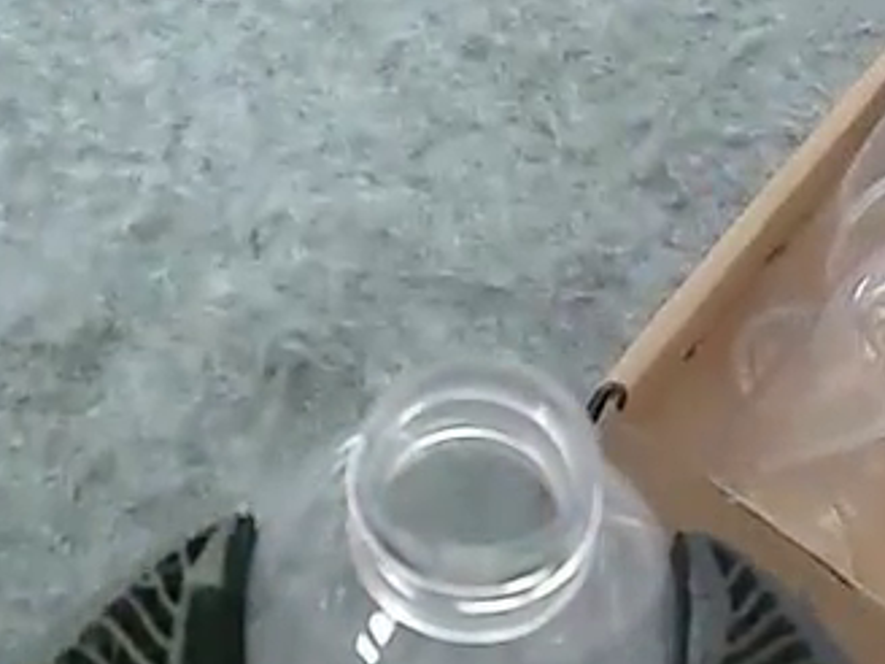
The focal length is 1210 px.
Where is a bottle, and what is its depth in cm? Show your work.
Position in the image: (460, 608)
Endpoints: (252, 659), (667, 659)
Span in the image = 667 - 252 = 415 px
Actual span ~ 4.3 cm
Depth = focal length * actual span / span in the image = 1210 * 4.3 / 415 = 12.5 cm
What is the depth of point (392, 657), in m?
0.12
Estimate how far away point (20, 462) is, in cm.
25.0
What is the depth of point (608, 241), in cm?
30.9
